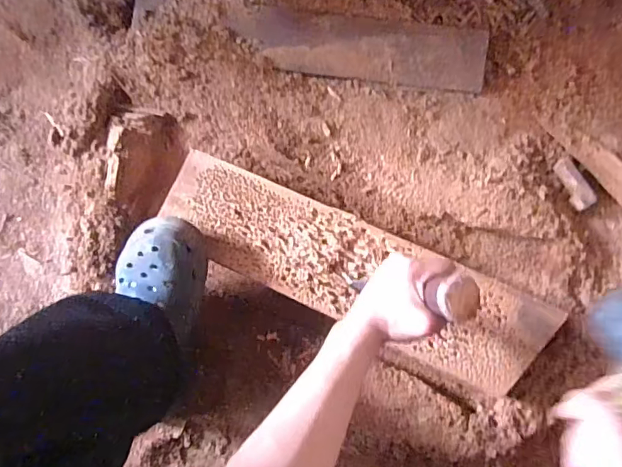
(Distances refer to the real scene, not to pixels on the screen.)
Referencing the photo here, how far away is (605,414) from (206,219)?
1.493 ft

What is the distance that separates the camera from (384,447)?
610mm

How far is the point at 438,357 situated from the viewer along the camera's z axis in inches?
22.77

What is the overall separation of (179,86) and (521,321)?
0.523m

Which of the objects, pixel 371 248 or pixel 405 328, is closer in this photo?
pixel 405 328

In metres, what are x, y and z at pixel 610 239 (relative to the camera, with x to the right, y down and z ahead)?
(0.405, 0.008, 0.660)

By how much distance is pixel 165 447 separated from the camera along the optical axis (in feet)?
2.046

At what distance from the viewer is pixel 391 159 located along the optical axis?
65.1 cm

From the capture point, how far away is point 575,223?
649mm

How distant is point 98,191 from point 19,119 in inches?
6.54

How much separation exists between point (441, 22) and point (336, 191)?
0.278 meters

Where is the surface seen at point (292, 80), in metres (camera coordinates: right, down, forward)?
(-0.025, -0.206, 0.664)

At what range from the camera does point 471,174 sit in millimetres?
642

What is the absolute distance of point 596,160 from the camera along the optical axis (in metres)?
0.672

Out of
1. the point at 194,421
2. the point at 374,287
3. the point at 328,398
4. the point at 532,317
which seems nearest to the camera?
the point at 328,398

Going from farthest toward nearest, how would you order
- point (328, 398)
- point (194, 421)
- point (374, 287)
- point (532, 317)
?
point (194, 421)
point (532, 317)
point (374, 287)
point (328, 398)

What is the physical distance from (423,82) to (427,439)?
46.3 cm

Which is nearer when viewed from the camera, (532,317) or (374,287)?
(374,287)

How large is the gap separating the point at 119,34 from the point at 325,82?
0.296 meters

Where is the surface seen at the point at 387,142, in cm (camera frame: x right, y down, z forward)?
(10.2, -12.2, 65.4)

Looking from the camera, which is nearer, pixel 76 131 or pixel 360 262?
pixel 360 262

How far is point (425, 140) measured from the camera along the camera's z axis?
0.654m

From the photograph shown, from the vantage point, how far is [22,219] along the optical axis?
67.3 cm
